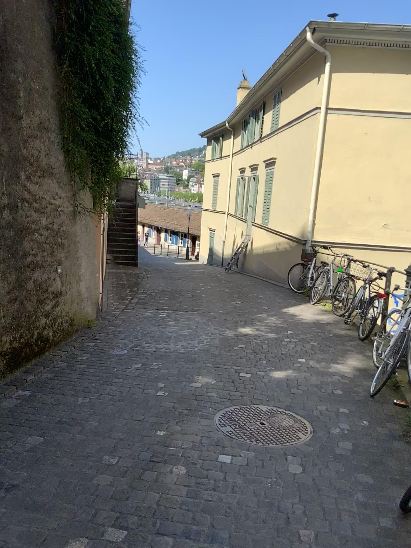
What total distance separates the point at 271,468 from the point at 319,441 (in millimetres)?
546

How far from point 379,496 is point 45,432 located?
2.07 metres

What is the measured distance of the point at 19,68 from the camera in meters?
4.22

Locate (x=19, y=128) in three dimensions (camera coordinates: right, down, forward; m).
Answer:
(-1.70, -1.30, 4.12)

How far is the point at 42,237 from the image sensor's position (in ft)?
15.4

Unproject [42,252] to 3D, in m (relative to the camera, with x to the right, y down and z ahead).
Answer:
(-1.68, -0.20, 4.68)

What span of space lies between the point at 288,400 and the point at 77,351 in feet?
7.63

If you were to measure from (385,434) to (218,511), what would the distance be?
155 cm

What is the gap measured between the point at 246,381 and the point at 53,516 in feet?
7.70

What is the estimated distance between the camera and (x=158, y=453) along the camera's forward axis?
278 cm

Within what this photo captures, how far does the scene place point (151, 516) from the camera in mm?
2172

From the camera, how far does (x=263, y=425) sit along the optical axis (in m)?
3.27

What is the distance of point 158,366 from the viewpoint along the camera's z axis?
14.8 ft

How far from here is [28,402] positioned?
11.3ft

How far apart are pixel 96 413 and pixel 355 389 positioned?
2274 millimetres

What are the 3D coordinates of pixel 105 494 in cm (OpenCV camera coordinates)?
(-52, 114, 233)

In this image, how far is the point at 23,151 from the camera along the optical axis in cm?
425

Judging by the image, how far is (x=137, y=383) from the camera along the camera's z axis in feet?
13.1
